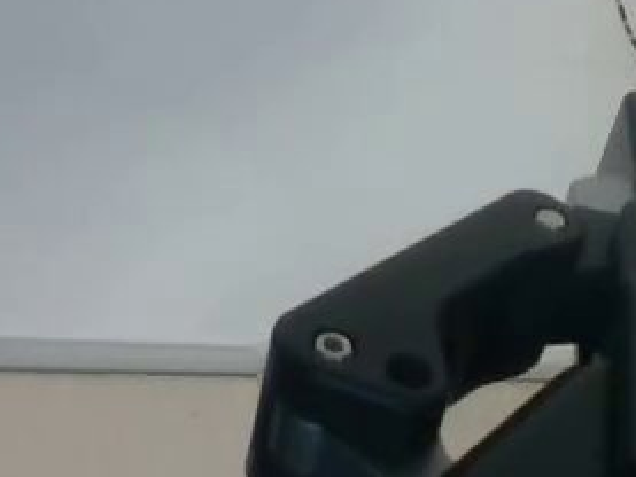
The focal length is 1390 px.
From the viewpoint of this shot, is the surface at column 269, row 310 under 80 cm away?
Yes.
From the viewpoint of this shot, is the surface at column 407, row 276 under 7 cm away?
No.
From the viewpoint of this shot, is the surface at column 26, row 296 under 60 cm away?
Yes.
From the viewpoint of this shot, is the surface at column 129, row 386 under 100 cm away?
Yes.
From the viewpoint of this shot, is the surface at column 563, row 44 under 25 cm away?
No.
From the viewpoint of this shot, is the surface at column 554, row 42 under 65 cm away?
Yes.
